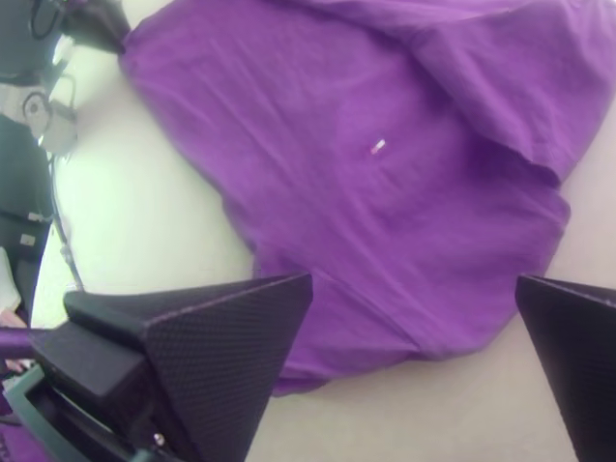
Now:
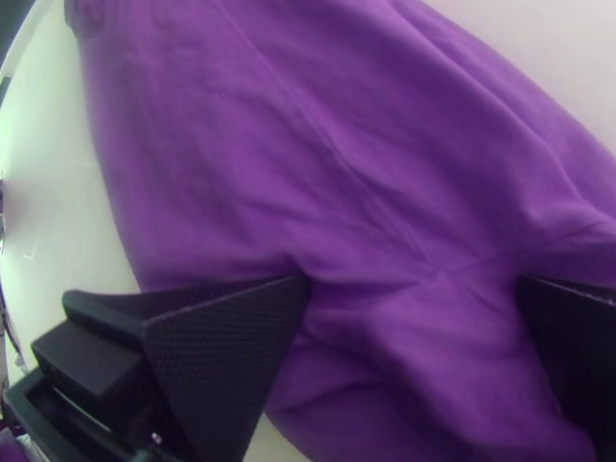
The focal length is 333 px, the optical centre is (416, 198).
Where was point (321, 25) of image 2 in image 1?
out of view
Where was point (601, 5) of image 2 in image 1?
out of view
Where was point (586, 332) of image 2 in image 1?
on the gripper
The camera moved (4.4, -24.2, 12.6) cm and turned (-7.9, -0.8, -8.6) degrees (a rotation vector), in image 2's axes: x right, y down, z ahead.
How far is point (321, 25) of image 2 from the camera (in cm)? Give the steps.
Same point in image 1: out of view, so can't triangulate
Estimated depth ≈ 10.1 cm
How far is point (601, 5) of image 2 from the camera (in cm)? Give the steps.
Same point in image 1: out of view, so can't triangulate
Estimated depth ≈ 13.2 cm
